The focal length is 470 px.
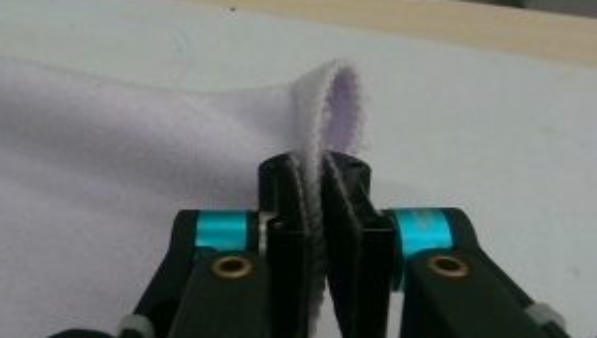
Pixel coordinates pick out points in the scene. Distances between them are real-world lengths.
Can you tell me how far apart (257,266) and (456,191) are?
12.8 centimetres

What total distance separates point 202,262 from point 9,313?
117mm

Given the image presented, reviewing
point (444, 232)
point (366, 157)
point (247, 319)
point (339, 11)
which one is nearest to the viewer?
point (247, 319)

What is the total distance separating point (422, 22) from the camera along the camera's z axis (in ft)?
0.92

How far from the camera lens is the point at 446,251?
0.243ft

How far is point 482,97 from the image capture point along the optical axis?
213 millimetres

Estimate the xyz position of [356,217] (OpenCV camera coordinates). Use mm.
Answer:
(10, 8, 82)

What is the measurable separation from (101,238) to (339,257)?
0.11 meters

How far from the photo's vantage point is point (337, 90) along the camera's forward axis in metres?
0.13

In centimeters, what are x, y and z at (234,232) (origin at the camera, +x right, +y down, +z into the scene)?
(-1.1, 1.1, 8.1)

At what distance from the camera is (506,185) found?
0.18 m

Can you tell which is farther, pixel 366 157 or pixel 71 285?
pixel 366 157

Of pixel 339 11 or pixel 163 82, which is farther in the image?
pixel 339 11

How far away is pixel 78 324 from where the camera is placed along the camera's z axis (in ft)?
0.47

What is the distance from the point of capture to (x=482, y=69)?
0.23 meters

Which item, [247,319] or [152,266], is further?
[152,266]

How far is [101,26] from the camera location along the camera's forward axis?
25.4 centimetres

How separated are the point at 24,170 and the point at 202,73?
9.1cm

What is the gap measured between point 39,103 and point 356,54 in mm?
145

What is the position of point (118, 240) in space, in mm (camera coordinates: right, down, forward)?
(-65, 26, 164)

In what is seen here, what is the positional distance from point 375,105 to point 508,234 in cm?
7.6

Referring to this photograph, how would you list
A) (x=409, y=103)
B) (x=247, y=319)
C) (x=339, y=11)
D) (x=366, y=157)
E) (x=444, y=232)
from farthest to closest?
(x=339, y=11), (x=409, y=103), (x=366, y=157), (x=444, y=232), (x=247, y=319)

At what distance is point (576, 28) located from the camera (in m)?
0.28
